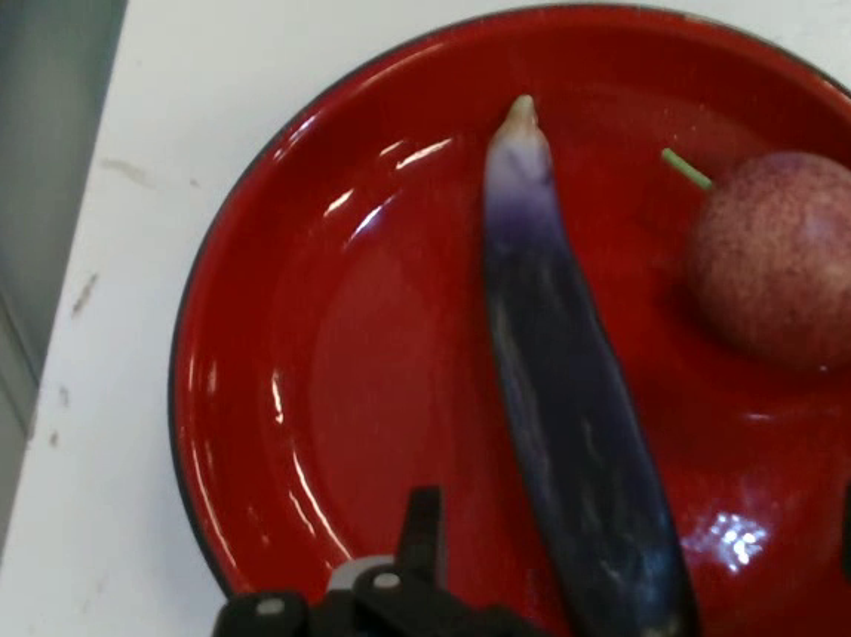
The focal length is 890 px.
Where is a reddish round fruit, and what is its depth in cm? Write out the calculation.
Position in the image: (798, 255)
Opposite edges: (758, 356), (845, 167)
Size in pixels = √((845 − 758)² + (356 − 167)²) = 208 px
Physical size ≈ 5.7 cm
Distance = focal length × physical size / size in pixels = 890 × 5.7 / 208 = 24.4 cm
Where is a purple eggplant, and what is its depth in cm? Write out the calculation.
Position in the image: (587, 470)
Opposite edges: (505, 405), (621, 367)
Size in pixels = √((621 − 505)² + (405 − 367)²) = 122 px
Physical size ≈ 3.5 cm
Distance = focal length × physical size / size in pixels = 890 × 3.5 / 122 = 25.5 cm
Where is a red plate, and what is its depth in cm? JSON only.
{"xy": [334, 385], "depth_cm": 31.0}
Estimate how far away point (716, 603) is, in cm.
26.4
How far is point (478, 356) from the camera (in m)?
0.307
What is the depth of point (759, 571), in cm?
26.7
